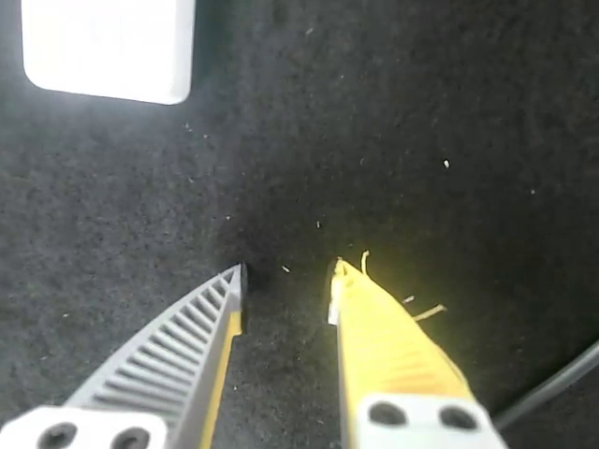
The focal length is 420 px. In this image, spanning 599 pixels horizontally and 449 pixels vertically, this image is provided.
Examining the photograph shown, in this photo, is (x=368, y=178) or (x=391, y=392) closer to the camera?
(x=391, y=392)

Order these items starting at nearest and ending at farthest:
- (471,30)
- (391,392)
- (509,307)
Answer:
(391,392) < (471,30) < (509,307)

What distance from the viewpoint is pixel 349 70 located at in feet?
0.40

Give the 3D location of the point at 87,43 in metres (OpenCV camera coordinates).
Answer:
(-0.055, -0.048, 0.118)

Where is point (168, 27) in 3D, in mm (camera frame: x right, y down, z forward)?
(-33, -52, 117)

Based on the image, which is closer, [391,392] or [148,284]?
[391,392]

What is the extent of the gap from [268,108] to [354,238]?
49mm

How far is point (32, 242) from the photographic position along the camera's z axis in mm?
145

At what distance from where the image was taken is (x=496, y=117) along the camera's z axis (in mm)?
123

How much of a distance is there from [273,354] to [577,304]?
103 millimetres

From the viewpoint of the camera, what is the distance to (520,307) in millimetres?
141

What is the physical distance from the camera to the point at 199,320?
0.339 feet

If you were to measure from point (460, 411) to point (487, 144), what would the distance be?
3.16 inches

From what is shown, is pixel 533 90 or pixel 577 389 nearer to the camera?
pixel 533 90

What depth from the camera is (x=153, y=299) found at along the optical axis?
149 millimetres

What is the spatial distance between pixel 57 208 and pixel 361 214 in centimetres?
10.0

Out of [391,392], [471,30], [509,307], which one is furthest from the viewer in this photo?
[509,307]

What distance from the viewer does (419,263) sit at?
0.14m

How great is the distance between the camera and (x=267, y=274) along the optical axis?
0.471ft

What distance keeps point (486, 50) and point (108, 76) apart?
0.11 meters

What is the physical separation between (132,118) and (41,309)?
0.08 metres

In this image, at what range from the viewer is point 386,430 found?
0.232 ft

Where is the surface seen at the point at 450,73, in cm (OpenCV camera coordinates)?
(4.6, -4.1, 12.1)
